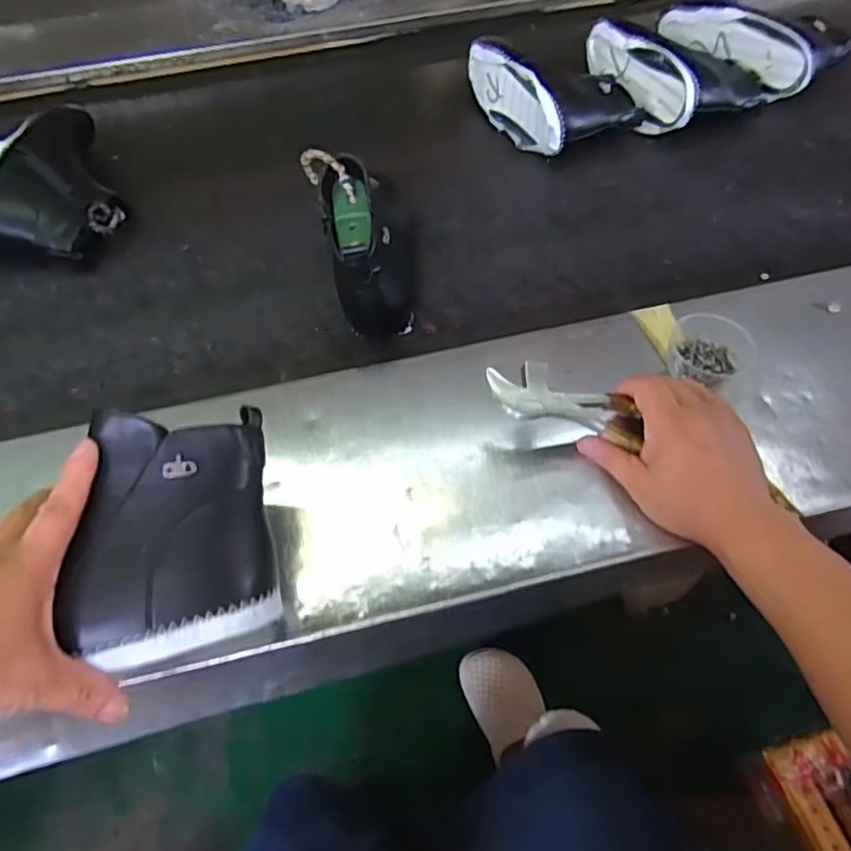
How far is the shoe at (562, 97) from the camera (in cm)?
80.1
